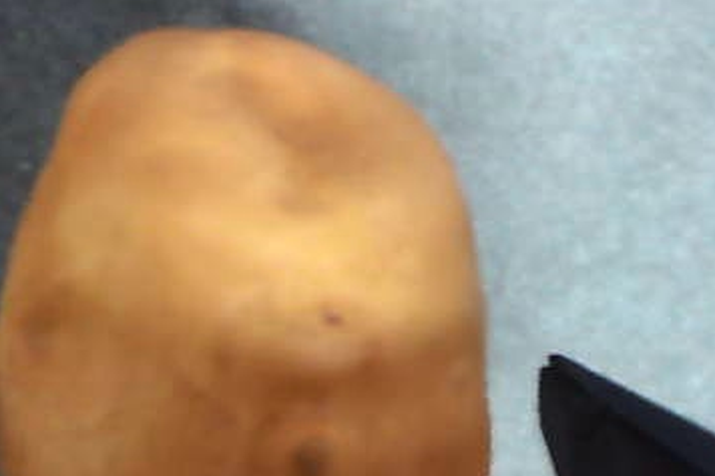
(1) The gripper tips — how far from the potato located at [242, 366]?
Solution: 4.2 cm
